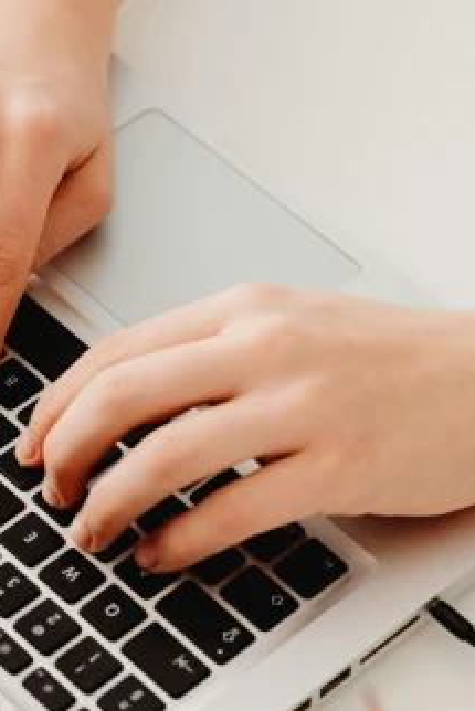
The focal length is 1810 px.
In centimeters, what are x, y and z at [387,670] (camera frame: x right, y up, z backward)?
(5, -10, -60)

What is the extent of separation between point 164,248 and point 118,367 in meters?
0.09

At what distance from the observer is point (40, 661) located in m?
0.56

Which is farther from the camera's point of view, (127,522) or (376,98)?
(376,98)

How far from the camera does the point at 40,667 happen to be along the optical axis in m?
0.56

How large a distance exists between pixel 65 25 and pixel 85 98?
0.13ft

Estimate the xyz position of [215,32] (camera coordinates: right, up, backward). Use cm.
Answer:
(-1, 13, -74)

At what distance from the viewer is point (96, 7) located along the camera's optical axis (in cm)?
71

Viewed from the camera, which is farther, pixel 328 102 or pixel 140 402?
pixel 328 102

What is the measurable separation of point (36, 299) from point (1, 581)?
4.8 inches

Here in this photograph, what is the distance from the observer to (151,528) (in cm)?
60

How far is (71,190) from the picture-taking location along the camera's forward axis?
26.1 inches

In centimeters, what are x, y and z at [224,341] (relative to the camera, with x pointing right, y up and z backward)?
(0, 0, -60)

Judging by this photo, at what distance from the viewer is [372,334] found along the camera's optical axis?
0.63 m

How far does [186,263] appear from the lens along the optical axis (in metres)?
0.67

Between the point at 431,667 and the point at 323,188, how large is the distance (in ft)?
0.64

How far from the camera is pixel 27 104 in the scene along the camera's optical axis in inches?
26.1

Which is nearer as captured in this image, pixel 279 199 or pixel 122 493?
pixel 122 493

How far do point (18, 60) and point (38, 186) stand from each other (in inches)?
2.8

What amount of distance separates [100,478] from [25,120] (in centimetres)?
15

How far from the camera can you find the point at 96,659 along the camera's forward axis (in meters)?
0.56
